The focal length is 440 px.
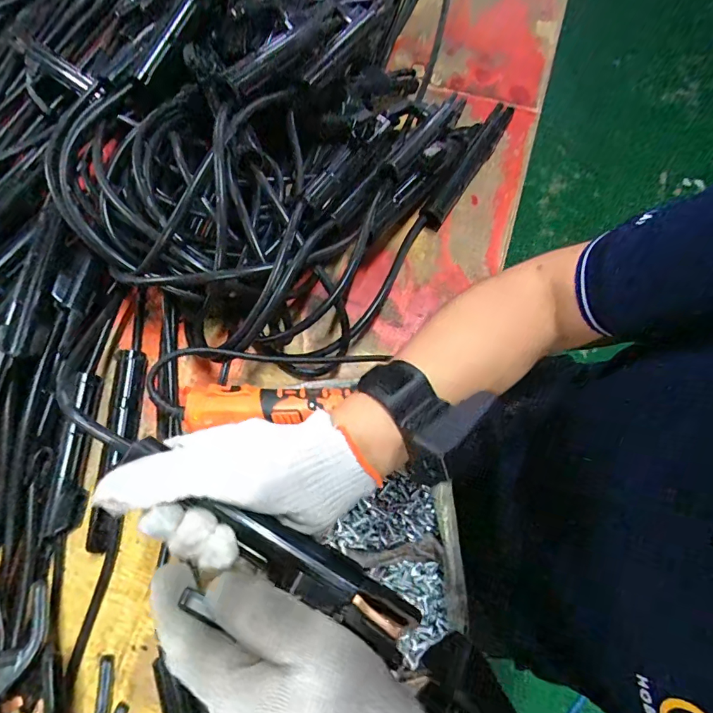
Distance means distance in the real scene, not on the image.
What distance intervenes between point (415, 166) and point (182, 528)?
0.418 metres

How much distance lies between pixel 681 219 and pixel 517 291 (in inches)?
3.85

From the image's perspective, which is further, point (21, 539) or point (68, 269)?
point (68, 269)

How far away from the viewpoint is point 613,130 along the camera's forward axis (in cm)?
46.3

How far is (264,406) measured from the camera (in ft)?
1.191

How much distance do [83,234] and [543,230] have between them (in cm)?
59.0

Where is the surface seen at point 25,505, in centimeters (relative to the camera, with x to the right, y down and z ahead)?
(-30.3, 13.6, 39.3)

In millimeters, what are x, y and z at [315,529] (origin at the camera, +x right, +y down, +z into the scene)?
(-24, 102, 256)

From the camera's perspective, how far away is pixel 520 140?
57.8 centimetres

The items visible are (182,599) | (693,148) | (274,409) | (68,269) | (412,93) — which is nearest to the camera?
(182,599)

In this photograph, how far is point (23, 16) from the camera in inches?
23.75

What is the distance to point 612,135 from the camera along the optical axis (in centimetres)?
47.3

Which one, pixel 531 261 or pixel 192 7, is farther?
pixel 192 7

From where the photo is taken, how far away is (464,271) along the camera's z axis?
20.20 inches

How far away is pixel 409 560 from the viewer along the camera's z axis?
37.9cm

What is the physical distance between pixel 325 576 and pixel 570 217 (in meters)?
0.590

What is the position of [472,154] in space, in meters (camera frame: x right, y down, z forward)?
(0.143, -0.249, 0.549)

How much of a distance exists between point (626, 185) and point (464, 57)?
0.272 meters

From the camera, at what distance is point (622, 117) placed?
0.451m

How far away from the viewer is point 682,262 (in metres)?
0.264

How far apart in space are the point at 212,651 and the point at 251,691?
2.7cm

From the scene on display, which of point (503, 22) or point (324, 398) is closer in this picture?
point (324, 398)

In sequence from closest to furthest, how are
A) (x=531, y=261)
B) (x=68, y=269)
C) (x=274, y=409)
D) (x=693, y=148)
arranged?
1. (x=531, y=261)
2. (x=274, y=409)
3. (x=68, y=269)
4. (x=693, y=148)
